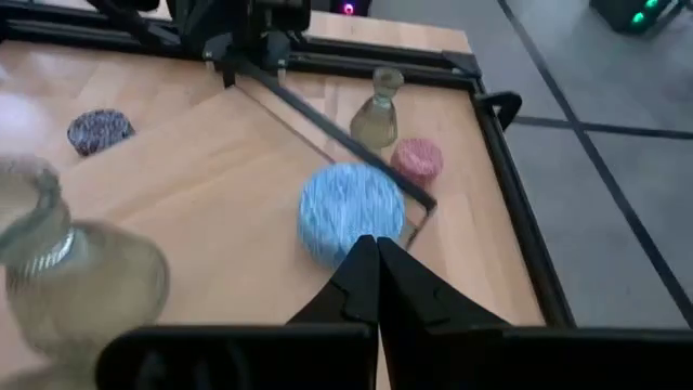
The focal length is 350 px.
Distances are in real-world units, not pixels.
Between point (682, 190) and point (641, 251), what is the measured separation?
649 millimetres

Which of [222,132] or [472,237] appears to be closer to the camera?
[222,132]

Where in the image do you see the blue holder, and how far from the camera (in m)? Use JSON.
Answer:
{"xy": [351, 212], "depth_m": 0.199}

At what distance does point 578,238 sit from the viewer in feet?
5.312

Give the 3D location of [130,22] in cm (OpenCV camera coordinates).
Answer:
(-29.9, -24.1, 48.5)

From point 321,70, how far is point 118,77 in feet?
0.975

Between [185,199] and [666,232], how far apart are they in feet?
7.430

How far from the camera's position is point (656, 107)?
2386 millimetres

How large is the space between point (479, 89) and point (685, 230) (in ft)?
6.325

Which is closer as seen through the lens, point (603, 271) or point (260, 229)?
point (260, 229)

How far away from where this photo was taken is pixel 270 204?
9.44 inches

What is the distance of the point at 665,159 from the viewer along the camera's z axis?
207.7 cm

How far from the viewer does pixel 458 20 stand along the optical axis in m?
2.750

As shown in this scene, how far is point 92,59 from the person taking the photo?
20.40 inches

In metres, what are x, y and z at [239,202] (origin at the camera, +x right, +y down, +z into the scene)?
(-0.071, 0.004, 0.237)

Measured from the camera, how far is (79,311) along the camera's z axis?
0.151 meters

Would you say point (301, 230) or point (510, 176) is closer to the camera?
point (301, 230)

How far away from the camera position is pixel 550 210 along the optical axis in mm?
1695
